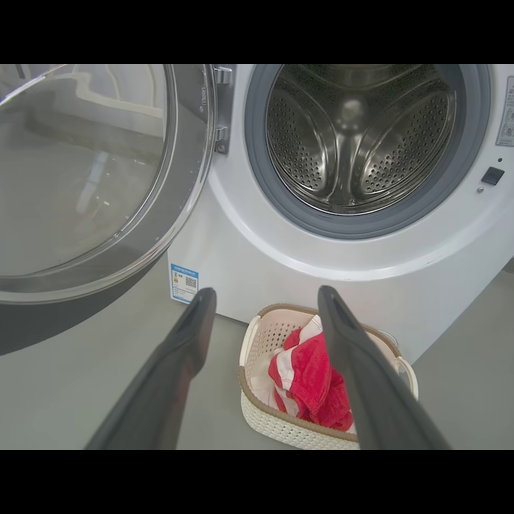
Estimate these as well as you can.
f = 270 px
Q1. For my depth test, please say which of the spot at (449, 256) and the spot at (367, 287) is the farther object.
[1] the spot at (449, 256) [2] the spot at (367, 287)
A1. [2] the spot at (367, 287)

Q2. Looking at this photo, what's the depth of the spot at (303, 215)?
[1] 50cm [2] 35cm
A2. [1] 50cm

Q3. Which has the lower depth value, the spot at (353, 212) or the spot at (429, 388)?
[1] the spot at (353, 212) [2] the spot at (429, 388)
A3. [1] the spot at (353, 212)

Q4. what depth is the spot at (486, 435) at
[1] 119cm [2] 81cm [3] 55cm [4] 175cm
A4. [3] 55cm

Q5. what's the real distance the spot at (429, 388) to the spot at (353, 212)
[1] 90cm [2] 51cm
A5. [2] 51cm

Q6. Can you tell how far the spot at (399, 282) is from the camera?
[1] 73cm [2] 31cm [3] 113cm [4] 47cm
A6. [4] 47cm

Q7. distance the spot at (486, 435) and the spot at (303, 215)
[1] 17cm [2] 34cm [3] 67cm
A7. [3] 67cm

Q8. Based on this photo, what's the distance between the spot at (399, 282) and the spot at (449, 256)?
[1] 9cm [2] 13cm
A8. [1] 9cm

